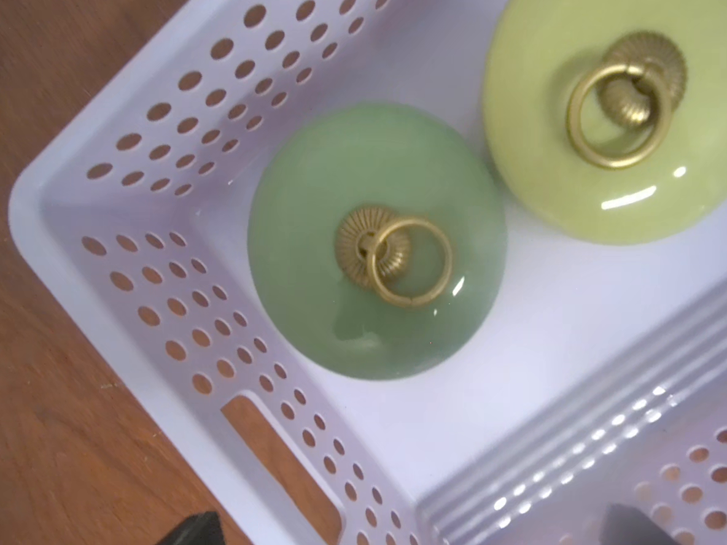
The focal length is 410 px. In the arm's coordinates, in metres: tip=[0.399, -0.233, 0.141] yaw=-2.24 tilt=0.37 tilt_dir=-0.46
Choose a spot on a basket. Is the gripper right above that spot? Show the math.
Basket: at (600, 325)
Going straight down, the gripper lands at: (435, 365)
Offset right in the picture ≈ 0.083 m
Offset up in the picture ≈ 0.021 m
Picture right, in the arm's axes = (cos(yaw), sin(yaw)) = (cos(-2.24), sin(-2.24)) = (-0.620, -0.784)
Picture up, in the arm's axes = (-sin(yaw), cos(yaw)) = (0.784, -0.620)
Move = offset right × picture right + offset up × picture up = 0.083 × (-0.620, -0.784) + 0.021 × (0.784, -0.620) = (-0.035, -0.078) m
New position = tip + move = (0.399, -0.233) + (-0.035, -0.078) = (0.364, -0.311) m
Length of the move = √((-0.035)² + (-0.078)²) = 0.085 m
Lined up (within 0.02 m)? 0.085 ≥ 0.02, so no
